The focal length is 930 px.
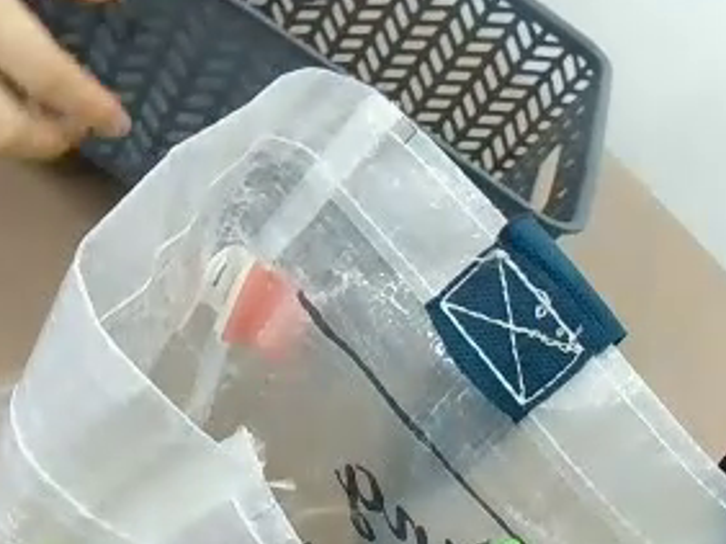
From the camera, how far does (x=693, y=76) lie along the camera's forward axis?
1348 millimetres

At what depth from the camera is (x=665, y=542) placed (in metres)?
0.190

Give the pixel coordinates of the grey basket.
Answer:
(328,1)

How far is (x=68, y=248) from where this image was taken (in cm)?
45.9

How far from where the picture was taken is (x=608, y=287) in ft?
2.277

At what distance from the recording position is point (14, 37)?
1.078 ft
